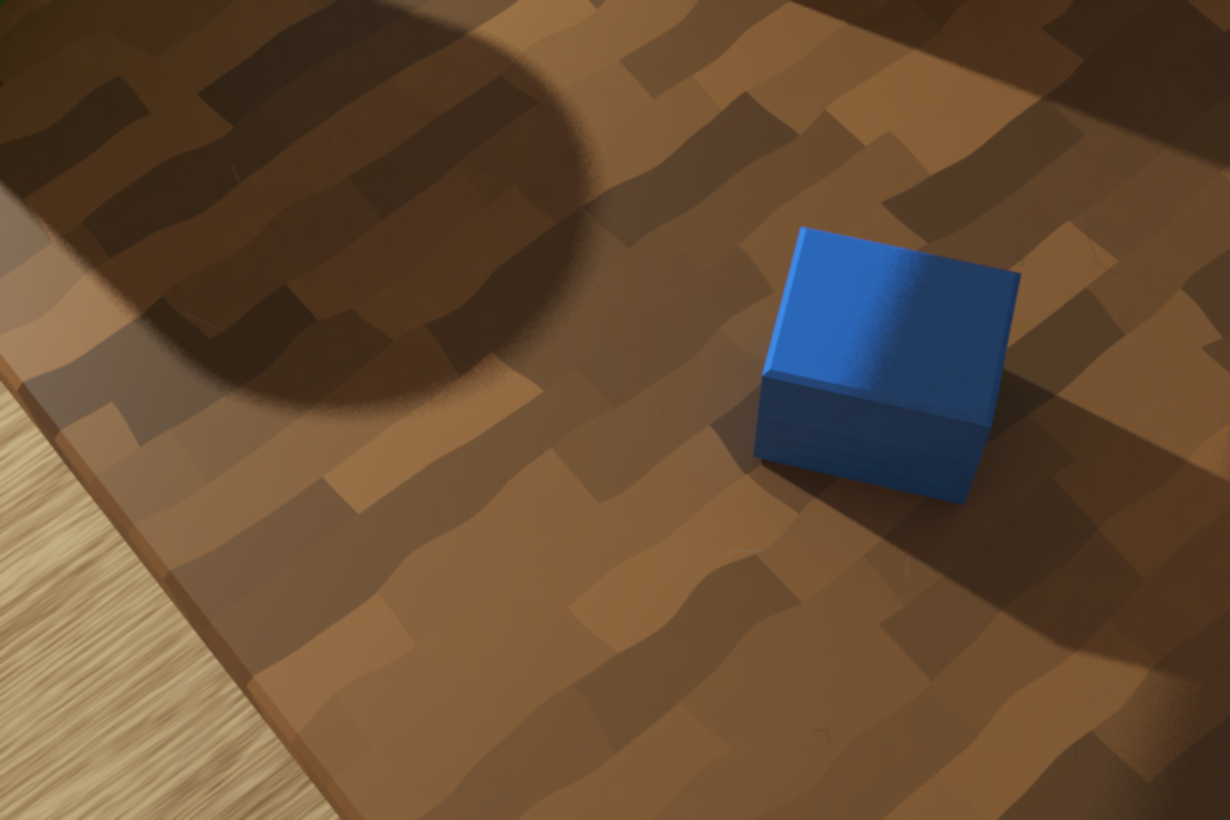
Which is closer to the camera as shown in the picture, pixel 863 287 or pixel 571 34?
pixel 863 287

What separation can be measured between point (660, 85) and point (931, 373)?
0.113 meters

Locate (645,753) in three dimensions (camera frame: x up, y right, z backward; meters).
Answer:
(-0.065, 0.006, -0.365)

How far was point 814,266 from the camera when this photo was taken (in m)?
0.370

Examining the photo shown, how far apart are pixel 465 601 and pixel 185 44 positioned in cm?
15.5

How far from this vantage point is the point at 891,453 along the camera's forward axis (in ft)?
1.229

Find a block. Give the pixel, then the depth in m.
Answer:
[885, 365], 0.360 m

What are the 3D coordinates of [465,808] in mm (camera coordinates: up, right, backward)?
(-75, -28, -360)

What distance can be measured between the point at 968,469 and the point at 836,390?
0.110 feet

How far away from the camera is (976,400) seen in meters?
0.356

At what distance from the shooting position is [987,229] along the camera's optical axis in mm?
418

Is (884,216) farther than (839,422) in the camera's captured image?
Yes

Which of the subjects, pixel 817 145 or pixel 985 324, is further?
pixel 817 145

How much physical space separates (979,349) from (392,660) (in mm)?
128

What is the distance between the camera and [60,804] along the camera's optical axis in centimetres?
99.7

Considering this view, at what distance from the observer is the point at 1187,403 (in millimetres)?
397

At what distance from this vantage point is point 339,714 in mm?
369

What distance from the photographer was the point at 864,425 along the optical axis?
368 mm
